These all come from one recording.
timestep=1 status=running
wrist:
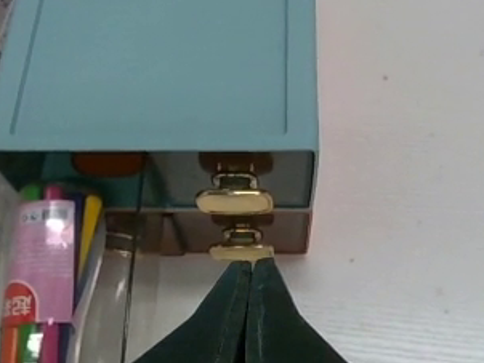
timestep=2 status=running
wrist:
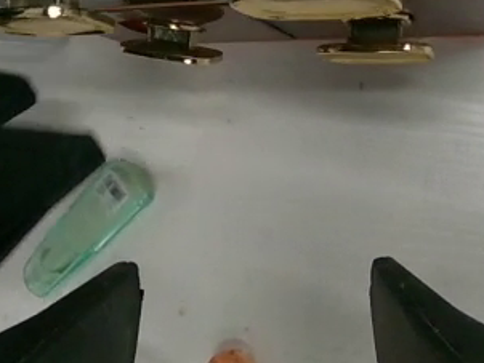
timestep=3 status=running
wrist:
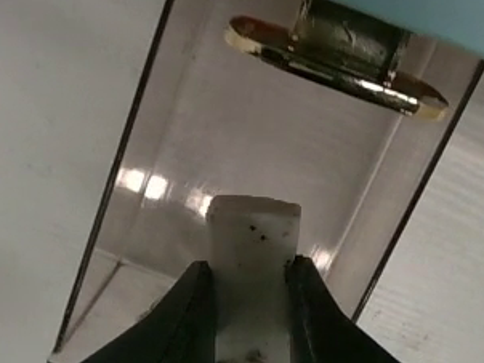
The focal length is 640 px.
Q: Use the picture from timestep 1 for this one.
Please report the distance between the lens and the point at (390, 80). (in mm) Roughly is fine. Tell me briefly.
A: Looks like 490 mm.
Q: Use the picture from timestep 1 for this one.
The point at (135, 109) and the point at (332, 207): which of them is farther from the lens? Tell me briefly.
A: The point at (332, 207) is more distant.
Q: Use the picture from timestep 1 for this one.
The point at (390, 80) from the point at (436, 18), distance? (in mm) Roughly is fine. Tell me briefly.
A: Somewhere around 77 mm.
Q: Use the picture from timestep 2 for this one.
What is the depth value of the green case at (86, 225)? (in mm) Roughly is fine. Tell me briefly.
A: Roughly 298 mm.
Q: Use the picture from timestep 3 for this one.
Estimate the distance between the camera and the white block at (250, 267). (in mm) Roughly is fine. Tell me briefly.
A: Close to 141 mm.
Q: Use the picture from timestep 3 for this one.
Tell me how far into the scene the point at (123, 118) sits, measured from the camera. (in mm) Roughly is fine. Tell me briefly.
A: The camera is 234 mm from the point at (123, 118).
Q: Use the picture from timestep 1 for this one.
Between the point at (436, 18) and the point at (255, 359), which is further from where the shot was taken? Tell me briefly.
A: The point at (436, 18) is further.
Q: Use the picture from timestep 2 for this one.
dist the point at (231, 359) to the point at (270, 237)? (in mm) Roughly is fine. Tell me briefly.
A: They're about 56 mm apart.
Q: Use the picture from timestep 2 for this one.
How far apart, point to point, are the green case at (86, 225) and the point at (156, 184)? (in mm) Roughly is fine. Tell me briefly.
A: roughly 38 mm
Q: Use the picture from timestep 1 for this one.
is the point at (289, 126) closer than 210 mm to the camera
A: no
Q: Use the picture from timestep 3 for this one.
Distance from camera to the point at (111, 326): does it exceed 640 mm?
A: no
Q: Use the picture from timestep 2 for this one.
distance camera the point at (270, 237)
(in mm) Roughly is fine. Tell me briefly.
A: It's roughly 275 mm from the lens.
